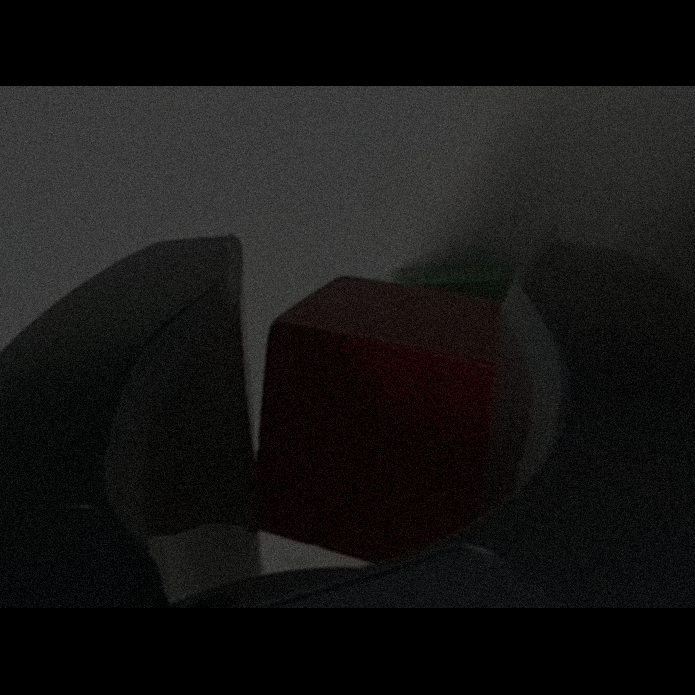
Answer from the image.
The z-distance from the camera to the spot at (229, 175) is 27.1 cm.
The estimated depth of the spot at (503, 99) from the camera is 26.1 cm.
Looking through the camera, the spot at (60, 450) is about 7.7 cm away.
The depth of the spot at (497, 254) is 27.1 cm.
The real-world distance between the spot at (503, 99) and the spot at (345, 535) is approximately 18.1 cm.
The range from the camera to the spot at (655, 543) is 6.6 cm.
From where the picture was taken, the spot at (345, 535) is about 12.1 cm away.
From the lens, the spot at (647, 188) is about 26.4 cm away.
